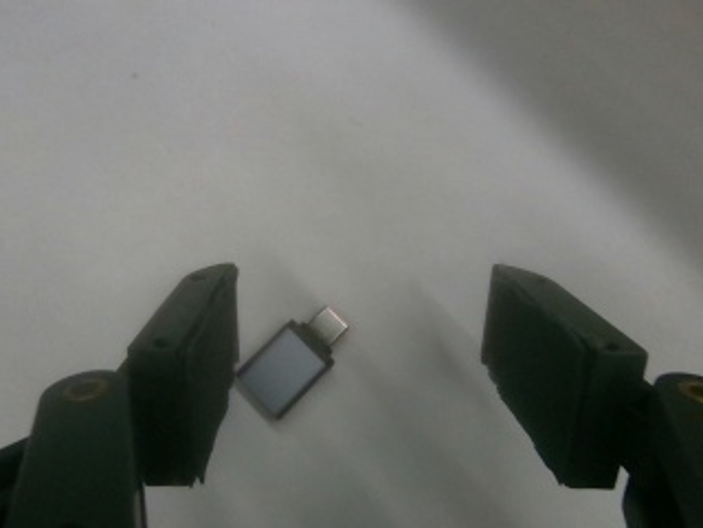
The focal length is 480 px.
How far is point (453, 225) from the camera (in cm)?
12.7
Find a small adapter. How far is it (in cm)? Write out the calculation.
Pixel: (288, 366)
Edge pixels: (253, 400), (337, 316)
Size in the image = sqrt((337 - 253)^2 + (400 - 316)^2) = 119 px
True size: about 2.8 cm
Distance = focal length * true size / size in the image = 480 * 2.8 / 119 = 11.3 cm
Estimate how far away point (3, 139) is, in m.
0.12
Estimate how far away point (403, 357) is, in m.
0.12
